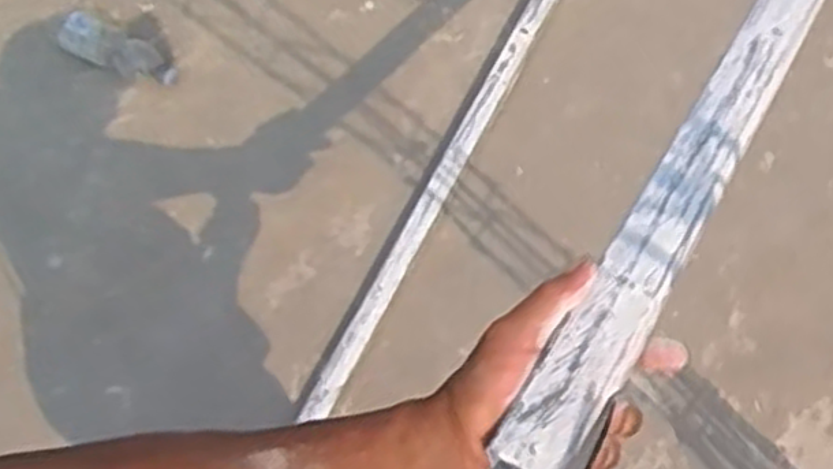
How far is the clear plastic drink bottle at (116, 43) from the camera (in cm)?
149.6
